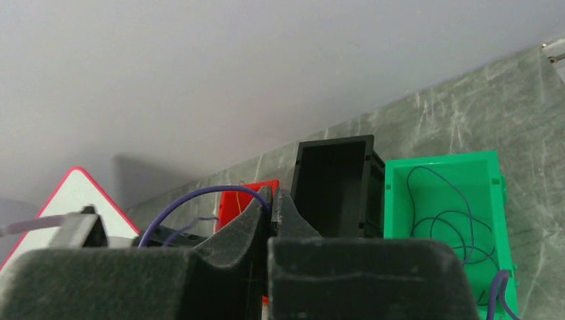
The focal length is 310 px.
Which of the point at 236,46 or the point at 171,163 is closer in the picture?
the point at 236,46

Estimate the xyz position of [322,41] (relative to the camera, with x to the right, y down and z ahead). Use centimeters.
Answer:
(5.2, -15.5, 40.8)

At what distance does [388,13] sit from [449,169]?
0.200 metres

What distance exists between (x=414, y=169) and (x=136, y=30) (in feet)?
1.257

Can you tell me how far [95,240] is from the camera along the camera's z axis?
0.821ft

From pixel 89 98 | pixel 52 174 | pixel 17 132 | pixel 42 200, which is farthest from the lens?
pixel 42 200

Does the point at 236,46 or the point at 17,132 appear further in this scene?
the point at 17,132

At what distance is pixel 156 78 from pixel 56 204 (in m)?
0.357

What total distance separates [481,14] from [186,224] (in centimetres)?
64.1

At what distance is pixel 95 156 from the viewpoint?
0.640 meters

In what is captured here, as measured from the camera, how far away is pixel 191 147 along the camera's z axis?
620mm

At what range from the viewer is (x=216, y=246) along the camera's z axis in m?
0.079

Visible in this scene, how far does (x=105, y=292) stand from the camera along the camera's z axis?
0.031 metres

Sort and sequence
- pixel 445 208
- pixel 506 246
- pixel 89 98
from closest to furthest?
pixel 506 246
pixel 445 208
pixel 89 98

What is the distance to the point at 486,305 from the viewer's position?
0.338 metres

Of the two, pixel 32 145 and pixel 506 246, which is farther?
pixel 32 145

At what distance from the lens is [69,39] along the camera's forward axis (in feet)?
1.296

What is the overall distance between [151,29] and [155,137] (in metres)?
0.248

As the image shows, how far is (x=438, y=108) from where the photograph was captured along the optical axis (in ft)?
1.514

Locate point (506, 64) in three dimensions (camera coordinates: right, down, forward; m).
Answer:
(0.315, -0.135, 0.429)

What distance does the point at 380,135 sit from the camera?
19.71 inches

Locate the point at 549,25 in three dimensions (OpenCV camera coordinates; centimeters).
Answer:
(34.4, -17.3, 39.1)

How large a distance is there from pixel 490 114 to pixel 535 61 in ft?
0.294
